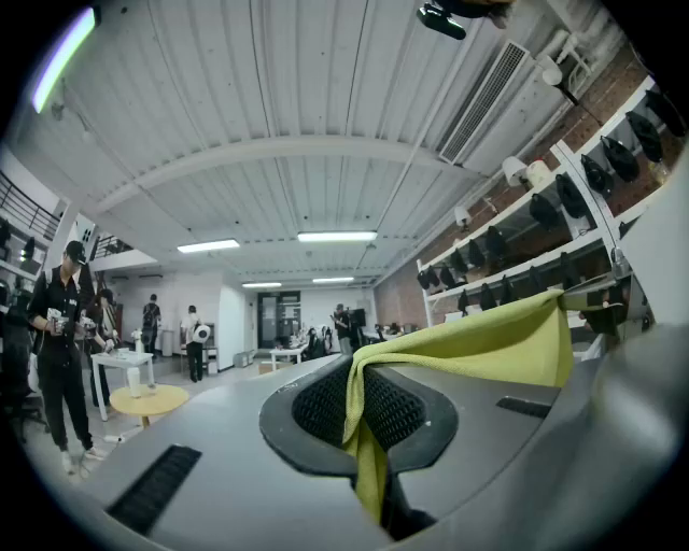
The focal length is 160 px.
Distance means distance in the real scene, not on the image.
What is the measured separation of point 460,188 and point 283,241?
3166 millimetres

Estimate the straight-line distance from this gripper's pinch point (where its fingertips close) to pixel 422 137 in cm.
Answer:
178.8

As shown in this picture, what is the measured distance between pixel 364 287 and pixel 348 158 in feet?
15.620

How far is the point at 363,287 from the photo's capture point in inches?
235.05

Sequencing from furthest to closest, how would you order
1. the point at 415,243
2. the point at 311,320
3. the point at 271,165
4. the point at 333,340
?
the point at 333,340 → the point at 311,320 → the point at 415,243 → the point at 271,165

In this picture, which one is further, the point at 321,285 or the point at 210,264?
the point at 321,285

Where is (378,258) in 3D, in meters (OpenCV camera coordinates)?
(0.778, -0.442, 4.451)

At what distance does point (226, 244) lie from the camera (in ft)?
7.034

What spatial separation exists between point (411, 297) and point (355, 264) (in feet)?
6.131

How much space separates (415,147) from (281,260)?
3759mm

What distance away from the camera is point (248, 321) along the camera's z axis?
4.927m

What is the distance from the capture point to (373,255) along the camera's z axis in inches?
165.12

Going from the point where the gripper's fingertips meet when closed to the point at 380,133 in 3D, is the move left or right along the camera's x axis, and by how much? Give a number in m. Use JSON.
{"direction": "right", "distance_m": 0.286}

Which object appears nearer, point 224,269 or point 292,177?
point 292,177

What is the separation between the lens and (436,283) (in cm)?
183.4

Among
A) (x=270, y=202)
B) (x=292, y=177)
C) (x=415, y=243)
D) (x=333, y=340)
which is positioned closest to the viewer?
(x=292, y=177)

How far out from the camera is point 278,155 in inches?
47.65

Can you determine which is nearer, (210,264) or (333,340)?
(210,264)

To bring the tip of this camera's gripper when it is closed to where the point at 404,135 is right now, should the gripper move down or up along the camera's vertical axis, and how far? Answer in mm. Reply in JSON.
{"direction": "up", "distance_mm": 1456}

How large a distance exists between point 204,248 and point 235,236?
2.077ft

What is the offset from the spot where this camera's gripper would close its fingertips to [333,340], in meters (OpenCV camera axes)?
(-0.646, 2.415, 5.713)

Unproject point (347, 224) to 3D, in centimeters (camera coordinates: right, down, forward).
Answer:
(-5.4, -87.7, 275.6)

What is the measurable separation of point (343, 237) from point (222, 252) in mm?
2806

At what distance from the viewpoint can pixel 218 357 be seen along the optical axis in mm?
3170

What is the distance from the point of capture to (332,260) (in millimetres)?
4325

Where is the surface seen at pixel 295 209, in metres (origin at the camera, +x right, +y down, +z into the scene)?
(-0.810, -0.971, 2.250)

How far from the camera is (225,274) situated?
4.015 m
